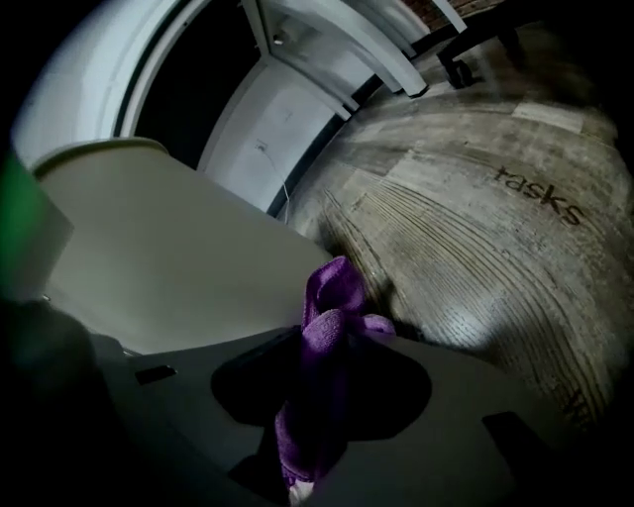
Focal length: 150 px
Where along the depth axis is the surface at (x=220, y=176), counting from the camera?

93 centimeters

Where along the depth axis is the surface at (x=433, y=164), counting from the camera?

17 centimeters

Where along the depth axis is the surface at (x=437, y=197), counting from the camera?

15 centimeters

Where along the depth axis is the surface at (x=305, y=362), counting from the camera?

8 centimeters

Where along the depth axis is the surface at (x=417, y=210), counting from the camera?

17 centimeters

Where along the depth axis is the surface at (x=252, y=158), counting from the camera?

91 centimeters

